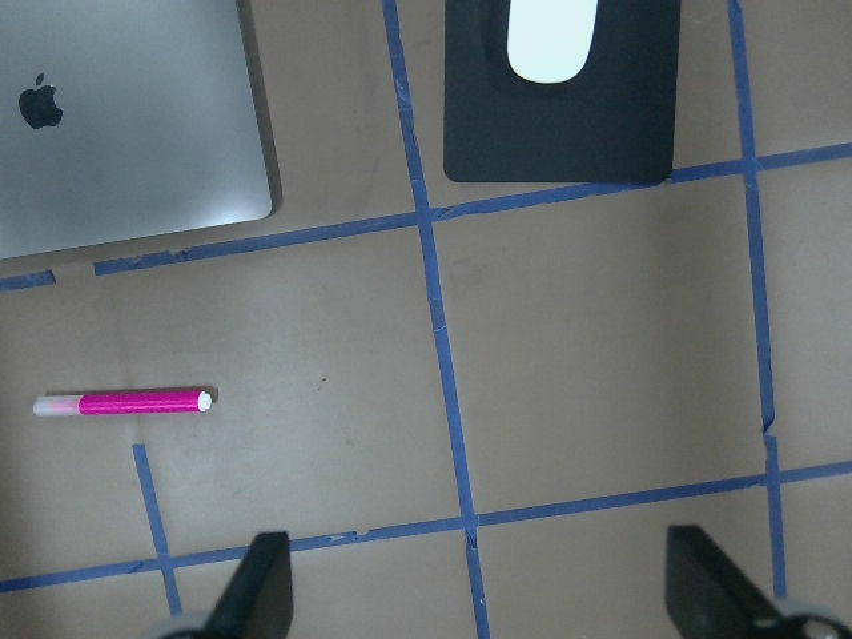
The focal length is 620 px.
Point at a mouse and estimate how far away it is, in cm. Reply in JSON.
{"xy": [549, 39], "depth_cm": 42.6}
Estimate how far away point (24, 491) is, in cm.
48.7
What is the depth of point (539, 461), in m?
0.479
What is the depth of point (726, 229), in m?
0.453
